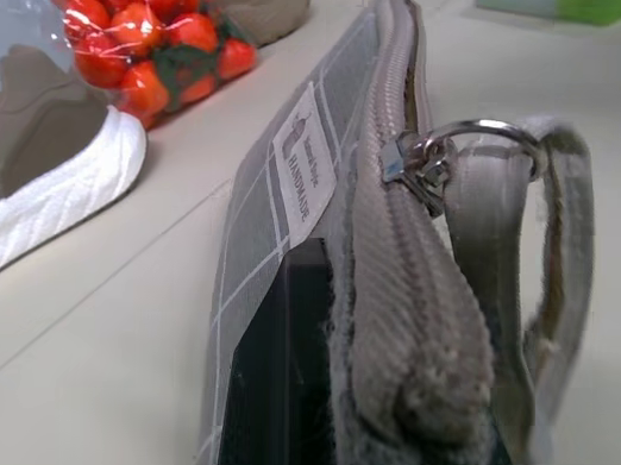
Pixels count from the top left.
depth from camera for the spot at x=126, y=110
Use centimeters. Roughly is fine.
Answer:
approximately 37 centimeters
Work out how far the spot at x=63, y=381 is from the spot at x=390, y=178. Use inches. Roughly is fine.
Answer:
approximately 7 inches
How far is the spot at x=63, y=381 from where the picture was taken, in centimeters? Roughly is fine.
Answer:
approximately 19 centimeters
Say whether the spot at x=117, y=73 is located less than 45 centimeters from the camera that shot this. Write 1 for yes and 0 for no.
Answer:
1
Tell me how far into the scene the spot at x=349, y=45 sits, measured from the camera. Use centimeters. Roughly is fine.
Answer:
approximately 14 centimeters
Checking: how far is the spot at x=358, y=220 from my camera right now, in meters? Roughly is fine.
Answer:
approximately 0.07 meters
